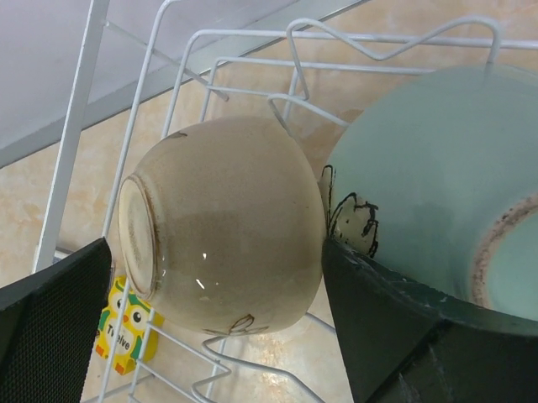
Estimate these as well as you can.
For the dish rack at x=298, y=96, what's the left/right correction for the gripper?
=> 55 millimetres right.
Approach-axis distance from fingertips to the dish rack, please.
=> 132 millimetres.
